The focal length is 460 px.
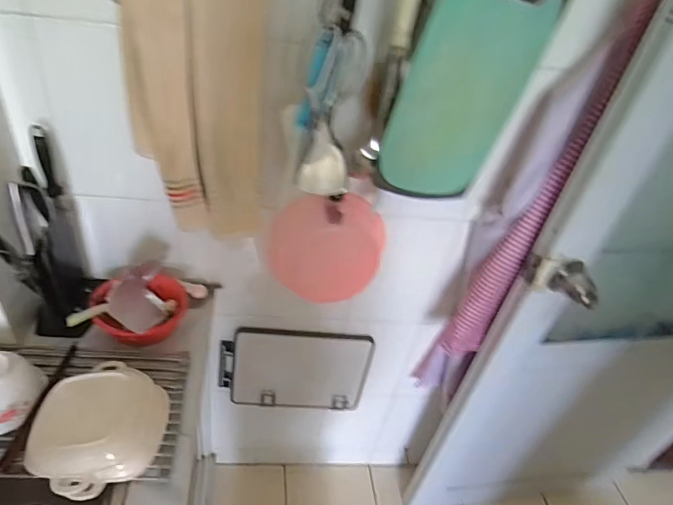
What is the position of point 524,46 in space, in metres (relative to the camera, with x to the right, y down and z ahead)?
(0.266, -0.291, 0.738)

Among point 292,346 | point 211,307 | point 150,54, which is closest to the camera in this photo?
point 150,54

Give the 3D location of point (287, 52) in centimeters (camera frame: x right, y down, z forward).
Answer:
(-8.4, -31.2, 77.4)

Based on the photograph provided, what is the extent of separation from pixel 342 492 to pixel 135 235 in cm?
108.5

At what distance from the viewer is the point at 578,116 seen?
2.748 ft

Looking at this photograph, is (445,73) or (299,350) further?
(299,350)

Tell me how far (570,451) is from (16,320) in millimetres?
1839

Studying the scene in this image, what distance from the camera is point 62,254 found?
2.971 ft

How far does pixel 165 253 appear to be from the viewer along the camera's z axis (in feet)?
3.229

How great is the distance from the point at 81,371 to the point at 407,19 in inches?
29.89

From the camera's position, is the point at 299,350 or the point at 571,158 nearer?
the point at 571,158

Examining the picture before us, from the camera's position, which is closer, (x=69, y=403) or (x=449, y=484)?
(x=69, y=403)

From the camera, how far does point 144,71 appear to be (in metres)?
0.650

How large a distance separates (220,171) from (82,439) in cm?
47.1

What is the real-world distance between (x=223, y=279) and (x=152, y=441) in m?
0.440

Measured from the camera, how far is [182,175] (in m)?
0.723

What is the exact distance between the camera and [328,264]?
993mm

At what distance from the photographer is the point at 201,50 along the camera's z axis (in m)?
0.632

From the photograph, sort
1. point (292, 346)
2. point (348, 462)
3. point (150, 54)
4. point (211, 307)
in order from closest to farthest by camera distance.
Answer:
point (150, 54) < point (211, 307) < point (292, 346) < point (348, 462)

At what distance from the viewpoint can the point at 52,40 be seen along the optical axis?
0.752 metres

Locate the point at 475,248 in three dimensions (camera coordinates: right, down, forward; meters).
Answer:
(0.299, -0.002, 1.041)

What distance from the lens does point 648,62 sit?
708mm

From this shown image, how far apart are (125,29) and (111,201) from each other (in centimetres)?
38.4
